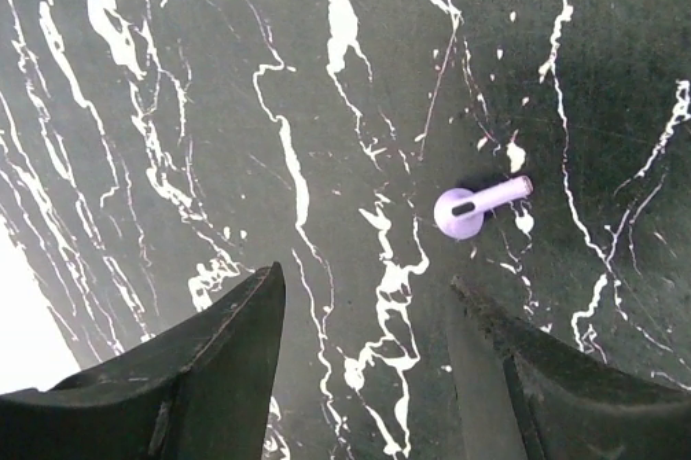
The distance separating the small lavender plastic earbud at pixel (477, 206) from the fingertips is 4.5 centimeters.
